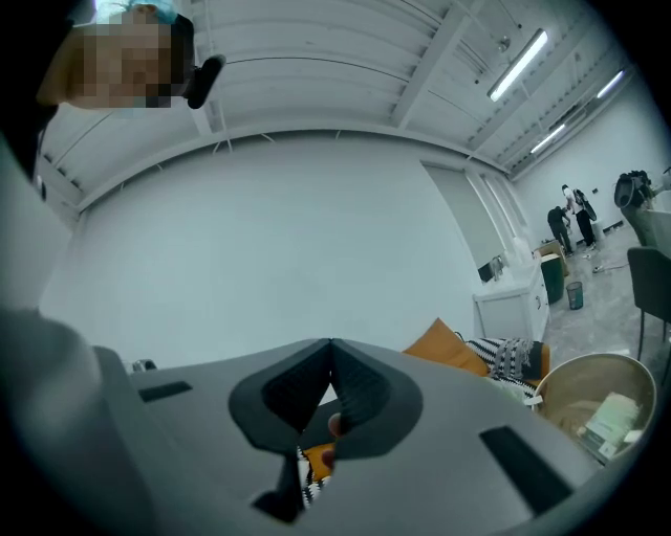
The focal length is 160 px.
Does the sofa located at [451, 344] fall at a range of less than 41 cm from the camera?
no

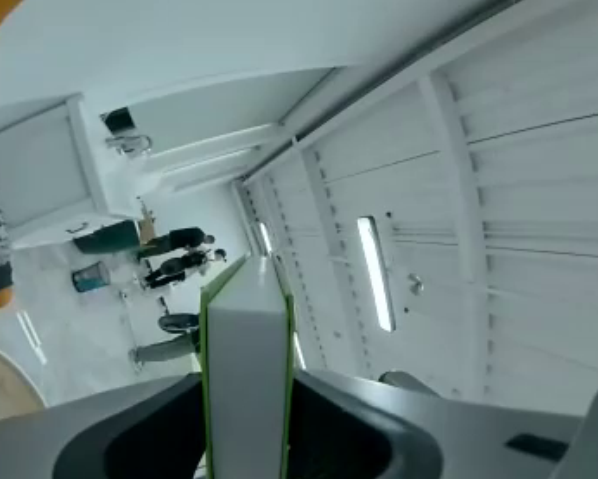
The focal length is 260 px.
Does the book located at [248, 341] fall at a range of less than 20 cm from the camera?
yes

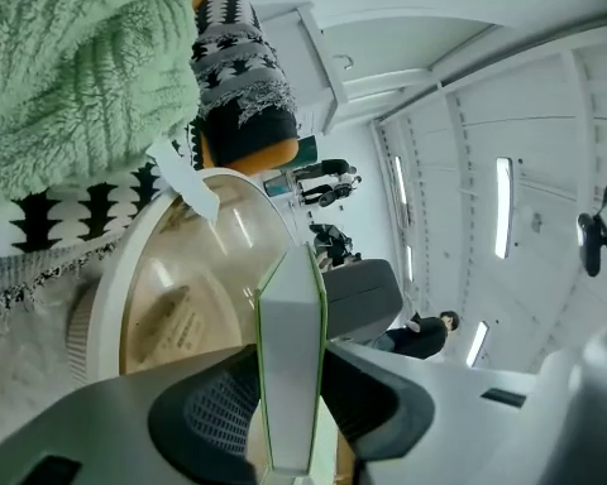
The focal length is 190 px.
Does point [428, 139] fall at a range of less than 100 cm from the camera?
no

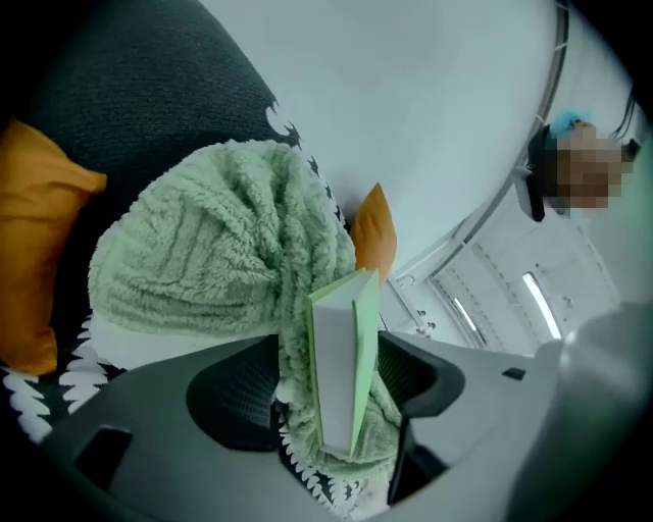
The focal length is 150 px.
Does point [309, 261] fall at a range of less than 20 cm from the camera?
yes

